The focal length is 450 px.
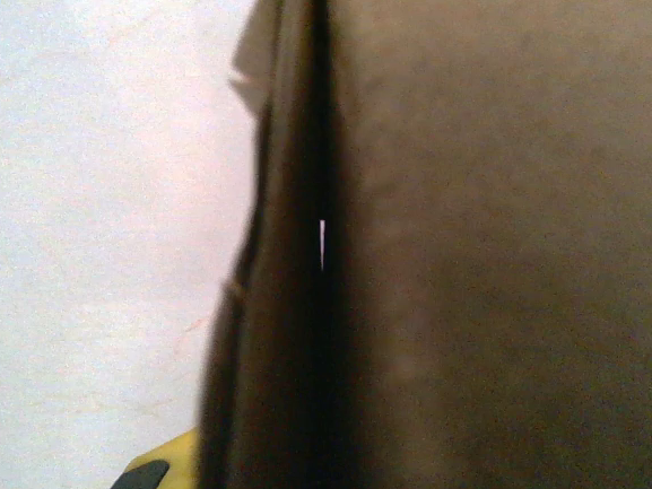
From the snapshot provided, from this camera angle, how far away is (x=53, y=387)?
0.177m

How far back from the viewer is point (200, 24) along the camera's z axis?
24.0 cm

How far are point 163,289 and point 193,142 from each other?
7.4 centimetres

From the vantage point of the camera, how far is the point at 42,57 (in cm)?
22.3

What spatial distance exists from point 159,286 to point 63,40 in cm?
14.4

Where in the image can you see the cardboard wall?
[466,259]

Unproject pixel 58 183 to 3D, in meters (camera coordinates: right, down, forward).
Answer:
(-0.125, -0.028, 0.204)

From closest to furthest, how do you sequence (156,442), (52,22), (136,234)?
(156,442), (136,234), (52,22)

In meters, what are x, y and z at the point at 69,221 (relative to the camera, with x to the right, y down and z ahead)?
(-0.117, -0.010, 0.199)

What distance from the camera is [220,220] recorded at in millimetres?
207

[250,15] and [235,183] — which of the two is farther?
[250,15]

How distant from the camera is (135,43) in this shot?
0.761 ft

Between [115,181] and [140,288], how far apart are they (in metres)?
0.054

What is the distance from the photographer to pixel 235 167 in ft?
0.710

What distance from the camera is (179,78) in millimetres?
228

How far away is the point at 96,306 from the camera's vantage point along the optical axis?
189 millimetres

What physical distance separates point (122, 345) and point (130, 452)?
43mm
